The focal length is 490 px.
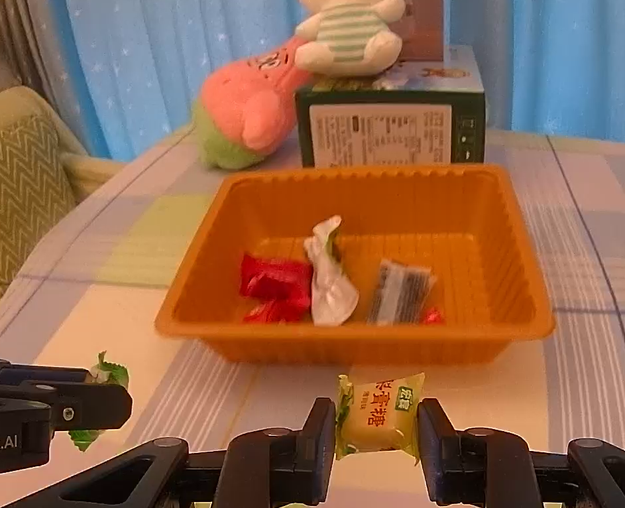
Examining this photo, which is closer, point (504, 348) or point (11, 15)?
point (504, 348)

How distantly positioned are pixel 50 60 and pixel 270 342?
4.594 feet

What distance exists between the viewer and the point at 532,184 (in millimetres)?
557

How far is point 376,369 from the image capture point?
36.1 cm

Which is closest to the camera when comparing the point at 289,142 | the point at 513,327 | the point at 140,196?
the point at 513,327

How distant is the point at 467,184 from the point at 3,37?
158.1 cm

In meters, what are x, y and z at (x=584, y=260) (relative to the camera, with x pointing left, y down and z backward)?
(-0.260, 0.003, -0.427)

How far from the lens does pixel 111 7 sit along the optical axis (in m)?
1.125

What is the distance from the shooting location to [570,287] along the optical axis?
40.1 cm

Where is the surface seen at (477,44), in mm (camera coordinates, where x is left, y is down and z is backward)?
(-240, -323, -679)

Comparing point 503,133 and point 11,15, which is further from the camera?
point 11,15

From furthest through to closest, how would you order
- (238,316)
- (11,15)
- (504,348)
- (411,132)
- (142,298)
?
(11,15), (411,132), (142,298), (238,316), (504,348)

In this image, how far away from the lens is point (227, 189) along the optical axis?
0.473m

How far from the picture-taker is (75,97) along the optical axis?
1356 millimetres

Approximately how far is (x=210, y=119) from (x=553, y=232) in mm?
441

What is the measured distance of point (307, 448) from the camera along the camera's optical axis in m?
0.095

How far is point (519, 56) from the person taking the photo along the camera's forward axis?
27.97 inches

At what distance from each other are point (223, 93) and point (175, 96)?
0.655 m

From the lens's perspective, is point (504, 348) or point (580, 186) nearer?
point (504, 348)

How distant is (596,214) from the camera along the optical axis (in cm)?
48.9

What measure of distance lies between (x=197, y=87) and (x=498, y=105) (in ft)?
2.336

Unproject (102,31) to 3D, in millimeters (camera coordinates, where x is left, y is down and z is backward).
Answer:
(589, -611, -1183)

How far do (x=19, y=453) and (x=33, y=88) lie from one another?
1614 millimetres
